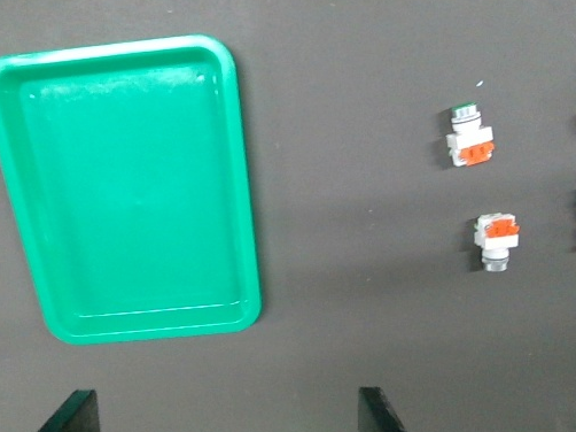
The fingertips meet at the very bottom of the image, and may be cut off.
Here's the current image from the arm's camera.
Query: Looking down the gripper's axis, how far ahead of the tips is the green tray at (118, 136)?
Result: Roughly 34.3 cm ahead of the tips.
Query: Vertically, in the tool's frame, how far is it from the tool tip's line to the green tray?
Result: Go 15.9 cm up.
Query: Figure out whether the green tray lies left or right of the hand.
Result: My answer: left.
